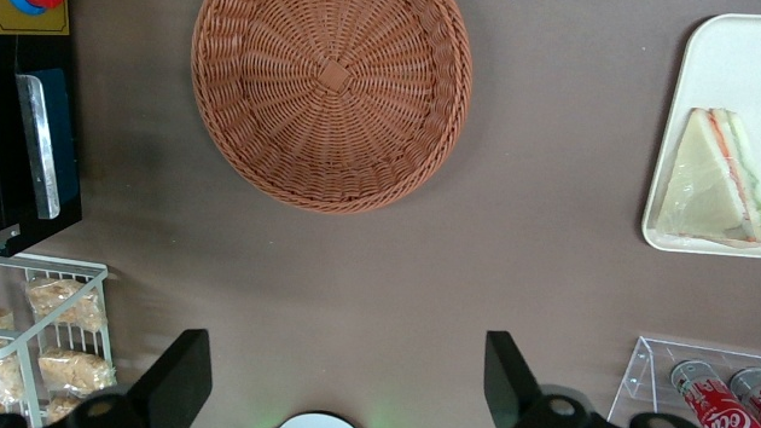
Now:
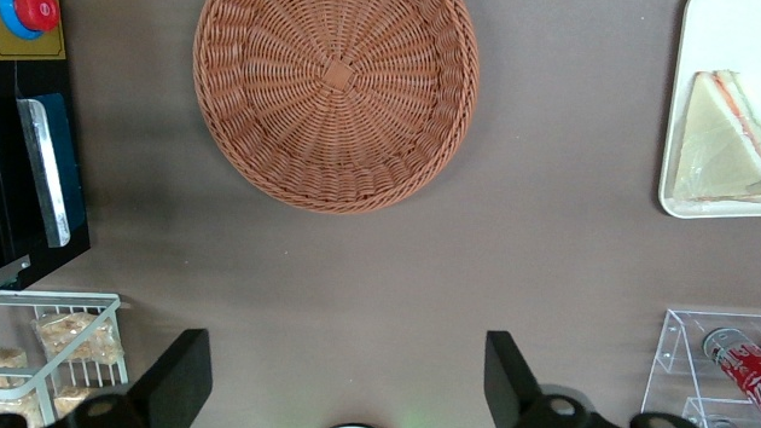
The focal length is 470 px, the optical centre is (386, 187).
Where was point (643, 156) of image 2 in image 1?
[630, 185]
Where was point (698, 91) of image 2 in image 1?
[692, 127]
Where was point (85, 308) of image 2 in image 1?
[73, 276]
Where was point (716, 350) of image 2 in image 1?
[682, 380]
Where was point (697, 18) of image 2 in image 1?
[699, 54]
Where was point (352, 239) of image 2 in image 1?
[335, 237]
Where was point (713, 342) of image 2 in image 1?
[680, 373]
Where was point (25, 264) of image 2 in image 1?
[15, 232]
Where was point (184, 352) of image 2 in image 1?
on the gripper
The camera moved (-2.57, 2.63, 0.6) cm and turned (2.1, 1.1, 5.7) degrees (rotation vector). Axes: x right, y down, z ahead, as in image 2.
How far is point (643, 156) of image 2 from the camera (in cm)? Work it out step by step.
In image 1: (630, 185)
Lens distortion: small
Corrected for the turn = (630, 185) rotated by (-2.1, -1.1, -5.7) degrees = (618, 179)
Disparity in x = 618 - 643 = -25 px
Pixels from centre = 618 - 386 = 232 px
Depth = (focal length * move right - pixels from centre * move ahead) / disparity = (470 * (-2.57) - 232 * 0.6) / (-25) = (-1207.9 - 139.2) / (-25) = -1347.1 / (-25) = 53.9 cm
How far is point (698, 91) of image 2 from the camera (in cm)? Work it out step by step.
In image 1: (692, 127)
Lens distortion: small
Corrected for the turn = (692, 127) rotated by (-2.1, -1.1, -5.7) degrees = (671, 116)
Disparity in x = 671 - 698 = -27 px
Pixels from centre = 671 - 386 = 285 px
Depth = (focal length * move right - pixels from centre * move ahead) / disparity = (470 * (-2.57) - 285 * 0.6) / (-27) = (-1207.9 - 171) / (-27) = -1378.9 / (-27) = 51.1 cm
